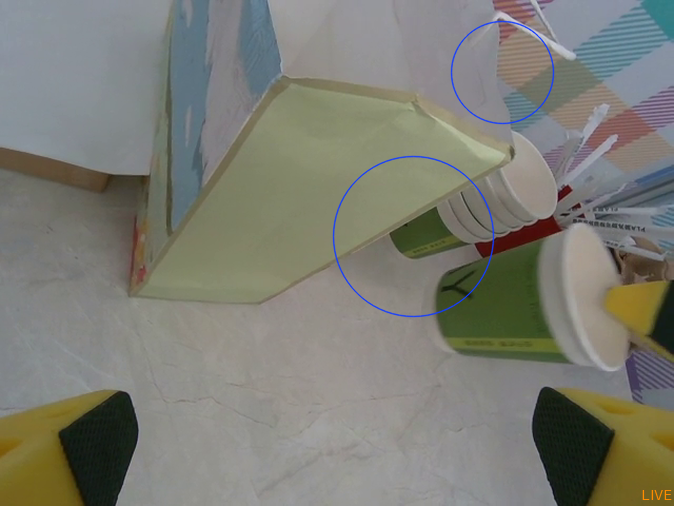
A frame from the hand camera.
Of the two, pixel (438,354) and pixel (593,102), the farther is pixel (593,102).
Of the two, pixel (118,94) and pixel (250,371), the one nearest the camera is pixel (118,94).
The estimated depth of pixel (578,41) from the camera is 56.6cm.
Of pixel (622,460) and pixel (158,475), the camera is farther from pixel (158,475).
